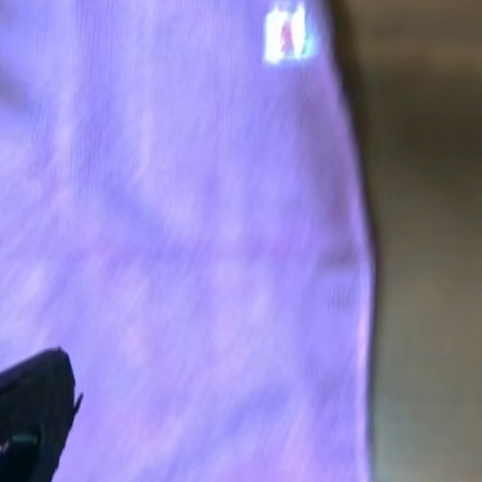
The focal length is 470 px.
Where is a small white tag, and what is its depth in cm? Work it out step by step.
Position in the image: (289, 32)
Edge pixels: (264, 31), (309, 31)
Size in pixels = 309 - 264 = 45 px
Actual size ≈ 2.1 cm
Depth = focal length * actual size / size in pixels = 470 * 2.1 / 45 = 21.9 cm
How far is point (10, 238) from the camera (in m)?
0.220
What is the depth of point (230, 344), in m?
0.207
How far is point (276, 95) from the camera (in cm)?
21.3
